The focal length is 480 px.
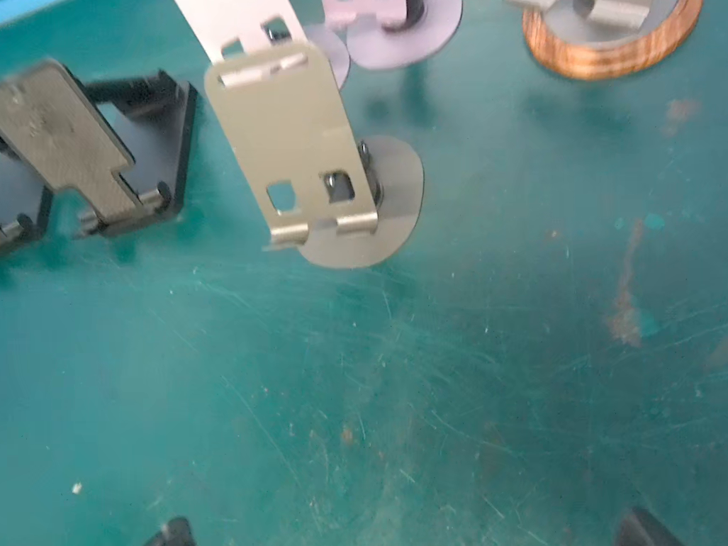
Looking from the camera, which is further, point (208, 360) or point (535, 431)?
point (208, 360)

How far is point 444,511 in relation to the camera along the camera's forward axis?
20.1 cm

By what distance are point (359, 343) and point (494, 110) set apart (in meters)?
0.144

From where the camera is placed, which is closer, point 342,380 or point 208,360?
point 342,380

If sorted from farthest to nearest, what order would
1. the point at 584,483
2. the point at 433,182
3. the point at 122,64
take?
the point at 122,64, the point at 433,182, the point at 584,483

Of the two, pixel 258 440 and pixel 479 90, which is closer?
pixel 258 440

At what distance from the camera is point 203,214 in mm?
326

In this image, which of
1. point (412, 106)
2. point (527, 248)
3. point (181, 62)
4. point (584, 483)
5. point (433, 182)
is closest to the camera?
point (584, 483)

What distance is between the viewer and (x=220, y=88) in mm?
204

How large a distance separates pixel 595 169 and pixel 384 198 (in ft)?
0.368

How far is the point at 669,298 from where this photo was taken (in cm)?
19.6

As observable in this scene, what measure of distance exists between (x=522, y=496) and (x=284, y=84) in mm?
186

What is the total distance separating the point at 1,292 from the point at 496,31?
393 millimetres

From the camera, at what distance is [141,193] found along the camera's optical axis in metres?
0.323

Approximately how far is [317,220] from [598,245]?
0.134 metres

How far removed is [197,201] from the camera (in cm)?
33.3

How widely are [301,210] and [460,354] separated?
0.328 ft

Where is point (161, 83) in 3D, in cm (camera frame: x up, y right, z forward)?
(13.1, -14.8, 36.2)

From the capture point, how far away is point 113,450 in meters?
0.280

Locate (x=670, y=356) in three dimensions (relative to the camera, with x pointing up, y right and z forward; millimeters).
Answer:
(-32, 127, 188)

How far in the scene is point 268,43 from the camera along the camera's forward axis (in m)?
0.289

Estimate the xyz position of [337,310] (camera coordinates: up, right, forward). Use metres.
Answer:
(-0.019, -0.013, 0.258)

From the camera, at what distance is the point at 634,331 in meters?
0.197
